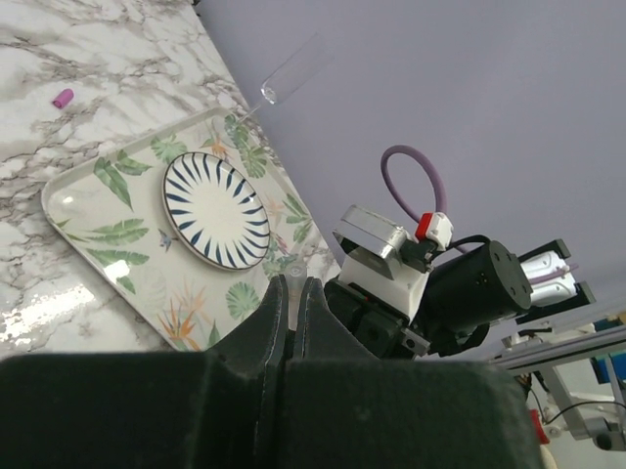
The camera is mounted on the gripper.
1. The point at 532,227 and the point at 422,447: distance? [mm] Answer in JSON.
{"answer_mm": 819}
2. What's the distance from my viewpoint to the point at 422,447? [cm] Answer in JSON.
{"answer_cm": 2.8}
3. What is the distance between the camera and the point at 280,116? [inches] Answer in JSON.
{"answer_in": 35.0}
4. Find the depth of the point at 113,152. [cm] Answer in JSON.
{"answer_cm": 48.7}
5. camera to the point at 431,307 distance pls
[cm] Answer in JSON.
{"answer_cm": 30.2}
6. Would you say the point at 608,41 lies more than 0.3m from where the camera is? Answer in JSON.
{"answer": true}
